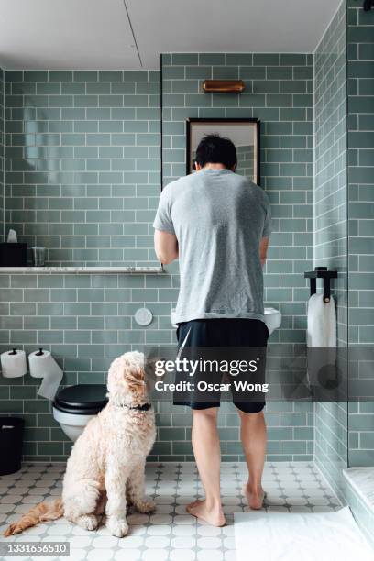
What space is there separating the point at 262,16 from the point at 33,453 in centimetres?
273

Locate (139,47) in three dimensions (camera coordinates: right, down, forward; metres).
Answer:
(-0.27, -1.32, 2.66)

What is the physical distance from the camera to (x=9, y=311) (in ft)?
9.21

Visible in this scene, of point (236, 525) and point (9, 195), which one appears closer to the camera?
point (236, 525)

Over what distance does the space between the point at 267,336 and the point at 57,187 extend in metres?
1.64

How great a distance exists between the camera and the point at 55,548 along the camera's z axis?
184 centimetres

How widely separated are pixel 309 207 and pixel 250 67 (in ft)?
2.89

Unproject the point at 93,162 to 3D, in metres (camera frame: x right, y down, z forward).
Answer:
(-0.58, -0.73, 2.91)

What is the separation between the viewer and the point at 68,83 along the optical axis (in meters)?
2.90

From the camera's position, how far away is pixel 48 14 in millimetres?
2367

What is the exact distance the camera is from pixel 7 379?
2.80m

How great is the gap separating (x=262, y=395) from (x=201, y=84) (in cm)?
178

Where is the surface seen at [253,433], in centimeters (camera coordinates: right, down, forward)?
(30, 69, 211)

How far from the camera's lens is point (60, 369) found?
2764 millimetres

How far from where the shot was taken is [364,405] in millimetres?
2129

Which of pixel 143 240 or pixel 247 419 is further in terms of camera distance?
pixel 143 240

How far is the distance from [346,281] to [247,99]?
126 centimetres

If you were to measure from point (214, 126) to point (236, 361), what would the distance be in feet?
4.67

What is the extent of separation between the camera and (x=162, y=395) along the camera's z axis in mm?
2555

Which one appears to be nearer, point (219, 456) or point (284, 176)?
point (219, 456)

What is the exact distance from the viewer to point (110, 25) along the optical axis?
8.07ft
